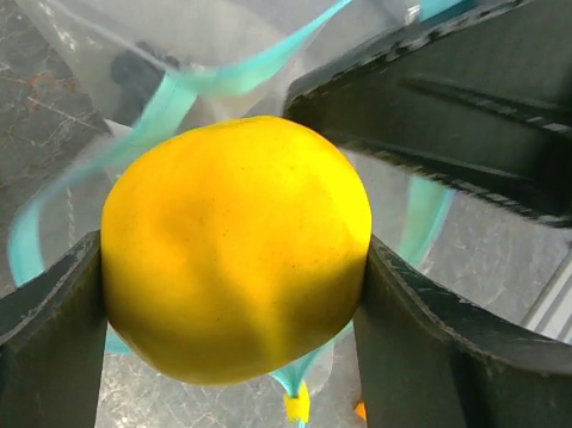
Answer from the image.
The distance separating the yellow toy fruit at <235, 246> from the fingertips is 4 cm.
